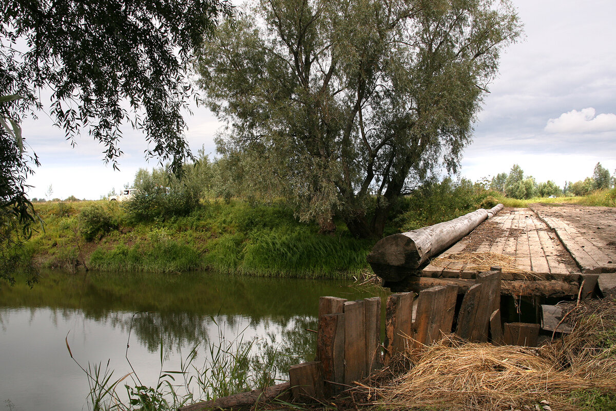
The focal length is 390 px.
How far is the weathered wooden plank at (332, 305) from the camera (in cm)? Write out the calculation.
Opposite edges: (318, 300), (347, 300)
Physical span ≈ 18.9 cm
Span in the image = 347 - 318 = 29 px
Distance = focal length * physical span / span in the image = 390 * 18.9 / 29 = 254.2 cm
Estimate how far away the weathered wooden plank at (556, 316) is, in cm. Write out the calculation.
Opposite edges: (541, 328), (572, 328)
Physical span ≈ 20.6 cm
Span in the image = 572 - 541 = 31 px
Distance = focal length * physical span / span in the image = 390 * 20.6 / 31 = 259.2 cm
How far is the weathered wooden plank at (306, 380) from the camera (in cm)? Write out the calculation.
Opposite edges: (306, 362), (306, 399)
Physical span ≈ 23.0 cm
Span in the image = 399 - 362 = 37 px
Distance = focal length * physical span / span in the image = 390 * 23.0 / 37 = 242.4 cm
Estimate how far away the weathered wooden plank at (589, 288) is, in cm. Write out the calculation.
Opposite edges: (589, 273), (588, 298)
Physical span ≈ 18.0 cm
Span in the image = sqrt((589 - 588)^2 + (298 - 273)^2) = 25 px
Distance = focal length * physical span / span in the image = 390 * 18.0 / 25 = 280.8 cm
